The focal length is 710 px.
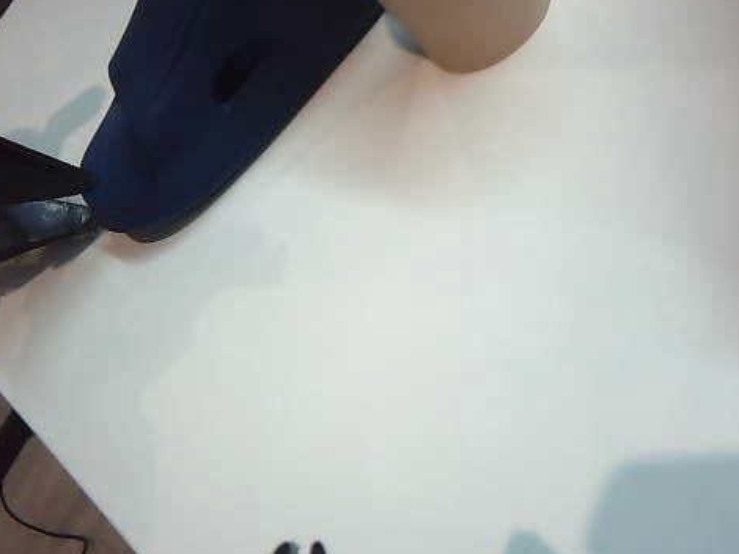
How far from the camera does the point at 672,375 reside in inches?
7.29

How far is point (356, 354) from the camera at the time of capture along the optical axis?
248 millimetres

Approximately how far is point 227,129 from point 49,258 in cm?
15.4

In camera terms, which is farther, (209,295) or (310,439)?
(209,295)

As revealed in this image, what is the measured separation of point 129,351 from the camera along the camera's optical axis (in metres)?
0.32

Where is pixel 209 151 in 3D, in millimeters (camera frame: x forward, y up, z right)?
(322, 56, -72)

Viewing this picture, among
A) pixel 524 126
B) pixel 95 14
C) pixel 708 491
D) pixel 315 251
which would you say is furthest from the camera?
pixel 95 14

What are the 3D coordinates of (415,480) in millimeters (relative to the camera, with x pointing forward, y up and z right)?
(213, -61, 14)

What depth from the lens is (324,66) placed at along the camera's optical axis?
1.061 ft

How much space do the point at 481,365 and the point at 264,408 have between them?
0.09 meters

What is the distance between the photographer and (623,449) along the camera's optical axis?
18.4 centimetres

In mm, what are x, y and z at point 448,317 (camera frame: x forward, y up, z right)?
(233, -13, 26)

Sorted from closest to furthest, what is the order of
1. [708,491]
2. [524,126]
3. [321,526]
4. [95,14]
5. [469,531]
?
[708,491] < [469,531] < [321,526] < [524,126] < [95,14]

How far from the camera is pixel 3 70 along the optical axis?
59.3 cm

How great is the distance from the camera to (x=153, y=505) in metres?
0.27

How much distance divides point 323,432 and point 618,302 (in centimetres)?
10.4

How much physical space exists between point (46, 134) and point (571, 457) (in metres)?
0.42

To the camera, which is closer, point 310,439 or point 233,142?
point 310,439

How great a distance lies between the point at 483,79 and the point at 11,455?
1.68 meters

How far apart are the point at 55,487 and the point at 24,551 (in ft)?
0.45

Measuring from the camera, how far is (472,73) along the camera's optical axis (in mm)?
277

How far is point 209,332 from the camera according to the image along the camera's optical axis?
0.974 feet

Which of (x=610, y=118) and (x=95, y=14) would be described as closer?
(x=610, y=118)
